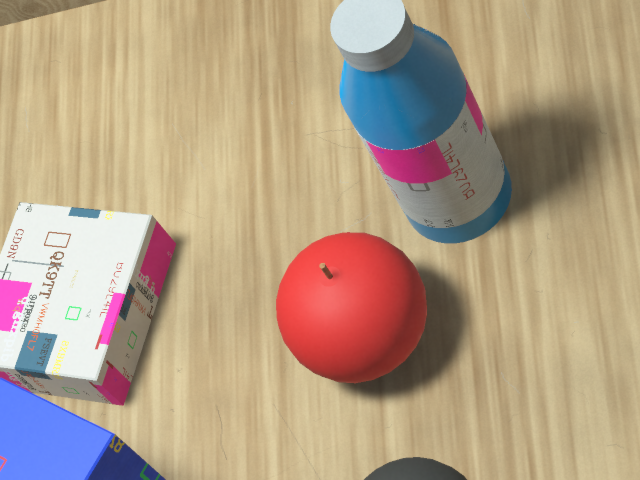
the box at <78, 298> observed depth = 793 mm
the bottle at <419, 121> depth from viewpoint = 697 mm
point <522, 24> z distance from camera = 823 mm
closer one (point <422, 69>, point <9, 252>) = point <422, 69>
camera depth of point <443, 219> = 761 mm
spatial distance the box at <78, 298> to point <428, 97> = 199 mm
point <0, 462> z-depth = 681 mm
